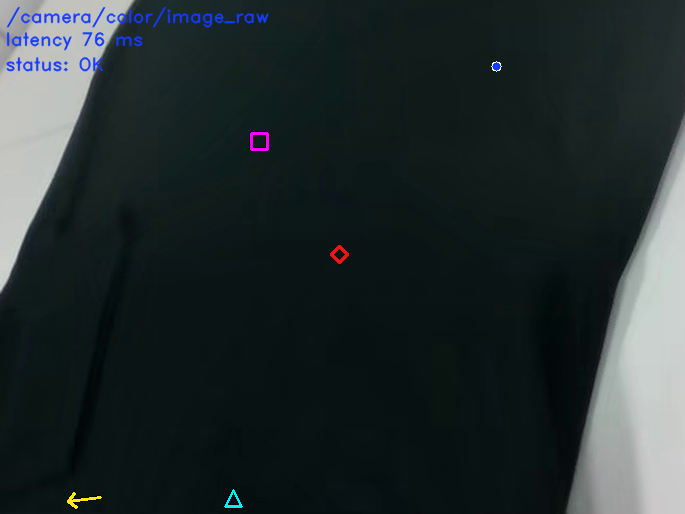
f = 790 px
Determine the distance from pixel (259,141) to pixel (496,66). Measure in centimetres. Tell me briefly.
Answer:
Roughly 15.1cm in a straight line.
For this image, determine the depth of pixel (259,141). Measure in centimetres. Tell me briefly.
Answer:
Roughly 45.3cm.
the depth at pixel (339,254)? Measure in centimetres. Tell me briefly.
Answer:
It's roughly 35.8cm from the lens.
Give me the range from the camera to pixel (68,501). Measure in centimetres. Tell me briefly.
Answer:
Estimated at 38.4cm.
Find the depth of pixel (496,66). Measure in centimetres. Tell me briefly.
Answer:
35.9cm from the camera.
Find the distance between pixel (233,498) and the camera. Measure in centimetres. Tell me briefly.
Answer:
Roughly 32.1cm from the viewpoint.
